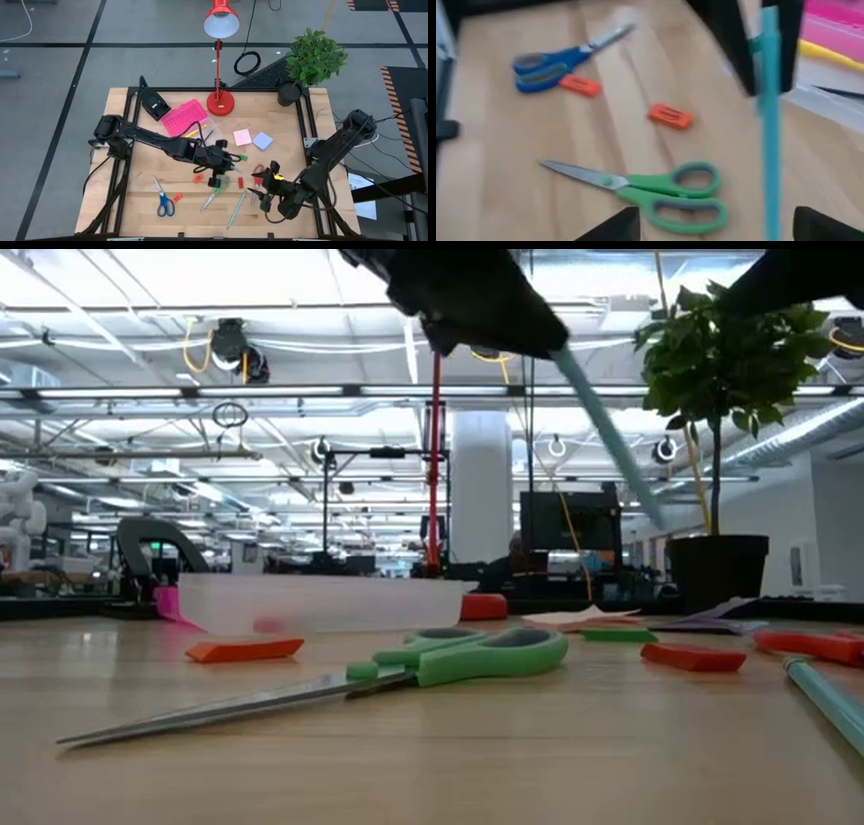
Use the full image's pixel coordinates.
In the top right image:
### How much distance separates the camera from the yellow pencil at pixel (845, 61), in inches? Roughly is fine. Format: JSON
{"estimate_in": 16}

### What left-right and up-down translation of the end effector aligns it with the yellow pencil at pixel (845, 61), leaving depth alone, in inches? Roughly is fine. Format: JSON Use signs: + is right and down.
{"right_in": 7, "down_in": -1}

